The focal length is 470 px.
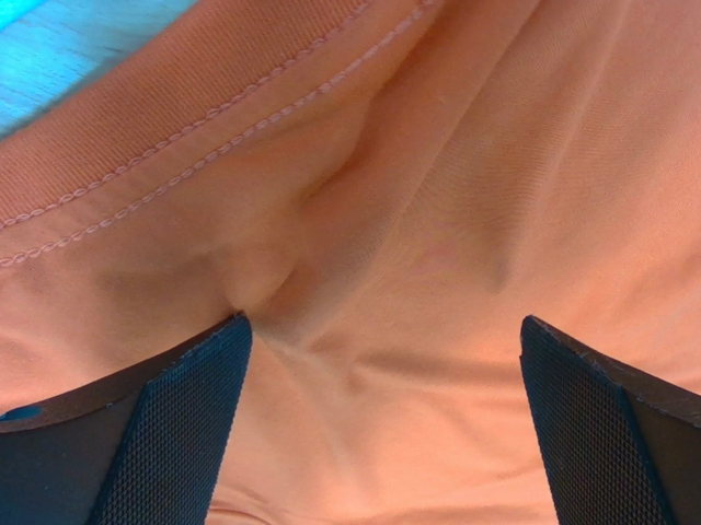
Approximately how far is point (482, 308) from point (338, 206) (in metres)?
0.070

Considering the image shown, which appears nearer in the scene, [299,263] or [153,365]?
[153,365]

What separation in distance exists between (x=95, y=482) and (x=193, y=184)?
7.3cm

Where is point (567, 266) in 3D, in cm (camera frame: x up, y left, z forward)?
(-0.1, -7.9, 16.5)

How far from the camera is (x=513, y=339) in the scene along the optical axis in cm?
18.2

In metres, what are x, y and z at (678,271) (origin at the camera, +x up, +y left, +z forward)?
(-0.004, -0.131, 0.177)

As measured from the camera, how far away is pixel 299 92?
11.2cm

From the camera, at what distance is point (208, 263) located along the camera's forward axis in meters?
0.141

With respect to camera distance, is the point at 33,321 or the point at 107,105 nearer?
the point at 107,105

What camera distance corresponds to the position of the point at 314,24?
104mm

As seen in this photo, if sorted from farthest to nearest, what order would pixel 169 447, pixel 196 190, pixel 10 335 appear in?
pixel 10 335
pixel 196 190
pixel 169 447

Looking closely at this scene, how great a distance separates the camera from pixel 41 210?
11.9cm

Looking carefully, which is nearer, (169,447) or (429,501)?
(169,447)

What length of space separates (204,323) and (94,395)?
67 mm

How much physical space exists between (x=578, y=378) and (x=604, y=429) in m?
0.014

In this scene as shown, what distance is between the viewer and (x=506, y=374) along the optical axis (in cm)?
19.4

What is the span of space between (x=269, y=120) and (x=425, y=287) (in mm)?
76

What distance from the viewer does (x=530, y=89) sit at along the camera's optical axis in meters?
0.122

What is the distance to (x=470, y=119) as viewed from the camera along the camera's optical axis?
0.125 meters

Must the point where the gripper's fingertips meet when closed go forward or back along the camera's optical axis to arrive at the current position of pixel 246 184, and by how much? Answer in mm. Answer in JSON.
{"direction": "back", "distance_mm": 23}

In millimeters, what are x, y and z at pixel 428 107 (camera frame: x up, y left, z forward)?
(39, -20, 119)

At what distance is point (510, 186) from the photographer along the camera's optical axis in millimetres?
138

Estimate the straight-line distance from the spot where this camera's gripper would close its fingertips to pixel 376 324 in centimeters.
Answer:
1.7

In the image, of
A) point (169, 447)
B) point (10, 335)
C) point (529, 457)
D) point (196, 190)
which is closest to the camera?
point (169, 447)

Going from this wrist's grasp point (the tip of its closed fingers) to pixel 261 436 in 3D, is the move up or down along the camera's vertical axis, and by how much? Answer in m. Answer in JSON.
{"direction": "down", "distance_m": 0.052}

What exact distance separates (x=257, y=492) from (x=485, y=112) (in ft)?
0.640

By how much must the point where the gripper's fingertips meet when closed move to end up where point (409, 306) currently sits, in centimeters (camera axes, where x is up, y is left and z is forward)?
(0.4, -1.0, 1.5)
